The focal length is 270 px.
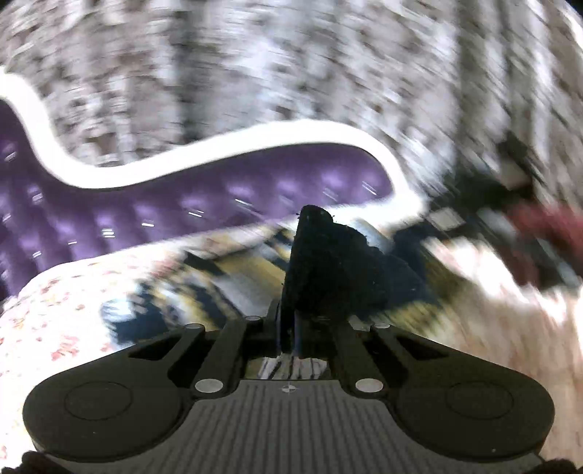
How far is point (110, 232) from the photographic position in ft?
1.47

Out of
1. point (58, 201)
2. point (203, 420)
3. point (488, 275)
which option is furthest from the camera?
point (58, 201)

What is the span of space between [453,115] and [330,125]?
0.34 meters

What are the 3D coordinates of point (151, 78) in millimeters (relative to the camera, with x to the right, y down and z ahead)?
(-254, -307, 389)

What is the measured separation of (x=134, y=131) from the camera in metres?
0.46

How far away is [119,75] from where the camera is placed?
1.292 feet

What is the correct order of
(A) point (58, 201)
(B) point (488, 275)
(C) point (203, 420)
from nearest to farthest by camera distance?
(C) point (203, 420) < (B) point (488, 275) < (A) point (58, 201)

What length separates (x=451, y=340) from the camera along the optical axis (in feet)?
0.76

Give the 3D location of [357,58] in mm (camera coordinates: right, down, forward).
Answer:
(147, -392, 463)

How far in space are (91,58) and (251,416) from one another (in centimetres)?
61.6

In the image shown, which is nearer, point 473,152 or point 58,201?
point 58,201

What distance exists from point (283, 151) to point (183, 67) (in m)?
0.26

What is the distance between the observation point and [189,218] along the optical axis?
1.582ft

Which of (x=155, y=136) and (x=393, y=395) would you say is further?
(x=155, y=136)

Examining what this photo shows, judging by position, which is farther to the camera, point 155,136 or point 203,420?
point 155,136

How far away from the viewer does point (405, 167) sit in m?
0.63

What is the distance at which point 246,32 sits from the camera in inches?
14.66

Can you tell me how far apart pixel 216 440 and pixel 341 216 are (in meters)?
0.51

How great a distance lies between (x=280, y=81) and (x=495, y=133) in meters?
0.60

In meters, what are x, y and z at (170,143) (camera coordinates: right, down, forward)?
(-0.231, -0.198, 0.472)

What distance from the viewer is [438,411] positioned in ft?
0.15

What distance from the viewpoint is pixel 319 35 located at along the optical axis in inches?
16.43

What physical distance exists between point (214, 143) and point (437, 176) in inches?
22.18
